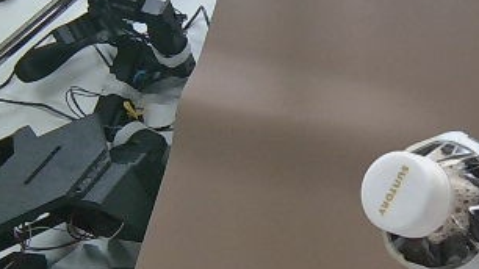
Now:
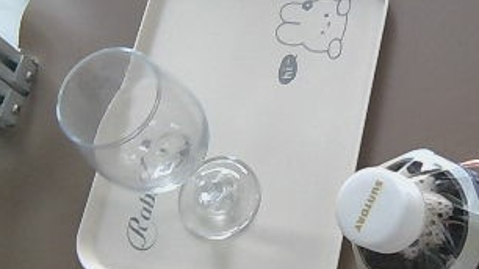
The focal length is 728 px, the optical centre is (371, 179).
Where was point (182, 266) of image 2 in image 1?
out of view
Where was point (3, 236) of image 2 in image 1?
out of view
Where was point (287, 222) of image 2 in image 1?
out of view
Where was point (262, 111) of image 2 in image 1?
out of view
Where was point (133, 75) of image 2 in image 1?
out of view
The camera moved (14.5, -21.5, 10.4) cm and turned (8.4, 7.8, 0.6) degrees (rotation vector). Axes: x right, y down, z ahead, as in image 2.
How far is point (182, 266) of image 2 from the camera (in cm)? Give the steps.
Same point in image 1: out of view, so can't triangulate
Estimated depth ≈ 58.8 cm
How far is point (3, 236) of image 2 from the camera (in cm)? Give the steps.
Same point in image 1: out of view, so can't triangulate
Estimated depth ≈ 61.9 cm
